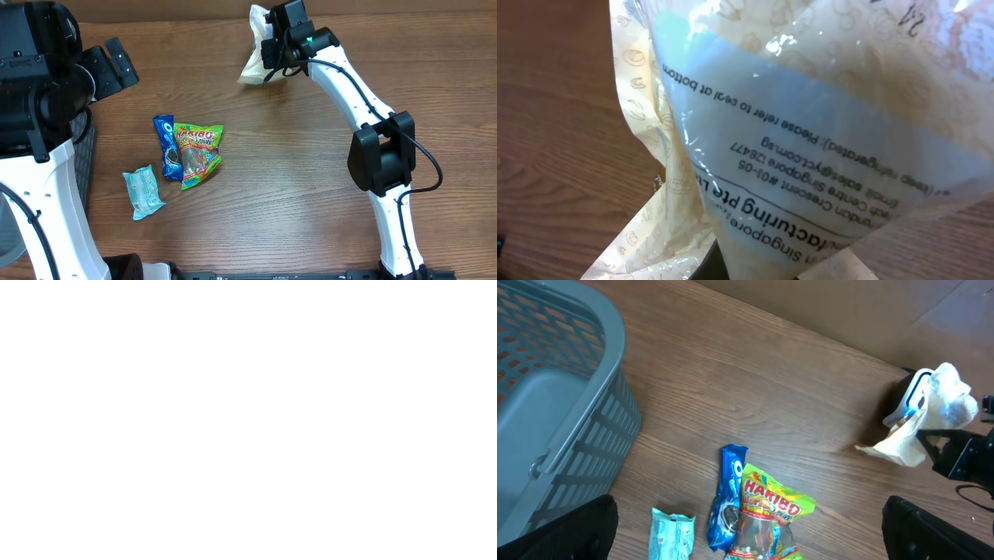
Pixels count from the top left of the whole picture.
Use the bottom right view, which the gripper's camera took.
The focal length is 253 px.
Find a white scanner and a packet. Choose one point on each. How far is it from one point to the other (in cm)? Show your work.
White scanner: at (914, 397), depth ≈ 50.4 cm
Packet: at (896, 445), depth ≈ 44.1 cm
Gap across the image ≈ 11.7 cm
Depth gap = 50.4 - 44.1 = 6.3 cm
Straight-line distance = √(gap across the image² + depth gap²) = √(11.7² + 6.3²) = 13.3 cm
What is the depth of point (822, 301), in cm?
53.8
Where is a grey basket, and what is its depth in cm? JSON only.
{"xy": [550, 397], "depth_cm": 48.1}
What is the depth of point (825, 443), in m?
0.534
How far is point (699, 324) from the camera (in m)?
0.574
